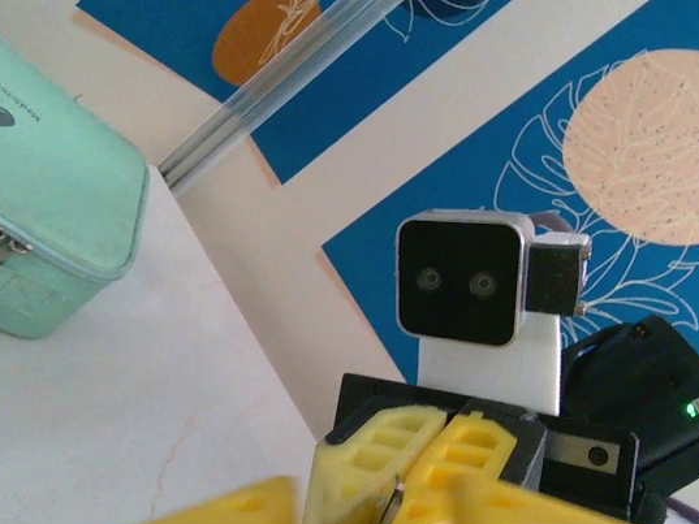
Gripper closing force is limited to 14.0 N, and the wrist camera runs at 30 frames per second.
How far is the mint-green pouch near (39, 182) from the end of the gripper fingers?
14.7 in.

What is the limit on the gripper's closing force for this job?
The gripper's closing force is limited to 14.0 N.

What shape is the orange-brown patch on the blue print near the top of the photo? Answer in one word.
Oval

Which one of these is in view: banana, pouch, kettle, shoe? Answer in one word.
Pouch

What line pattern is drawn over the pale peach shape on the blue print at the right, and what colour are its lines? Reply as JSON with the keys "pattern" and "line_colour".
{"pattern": "leaves", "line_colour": "white"}

